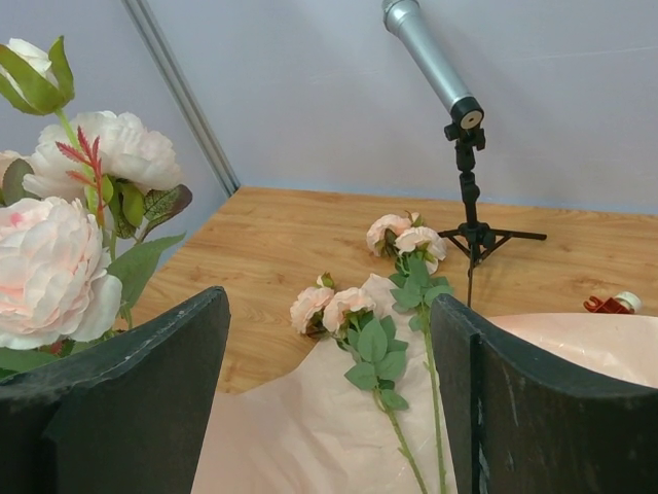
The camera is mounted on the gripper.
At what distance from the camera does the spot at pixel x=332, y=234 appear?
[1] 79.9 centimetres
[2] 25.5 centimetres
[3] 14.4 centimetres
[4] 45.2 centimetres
[1]

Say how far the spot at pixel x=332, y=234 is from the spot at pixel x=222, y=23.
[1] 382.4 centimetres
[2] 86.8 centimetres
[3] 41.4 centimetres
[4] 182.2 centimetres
[3]

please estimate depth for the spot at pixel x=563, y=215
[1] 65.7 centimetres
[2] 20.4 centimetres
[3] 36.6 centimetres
[1]

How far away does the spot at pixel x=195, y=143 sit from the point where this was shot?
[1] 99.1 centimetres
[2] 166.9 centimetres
[1]

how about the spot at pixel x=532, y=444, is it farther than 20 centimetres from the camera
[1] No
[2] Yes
[1]

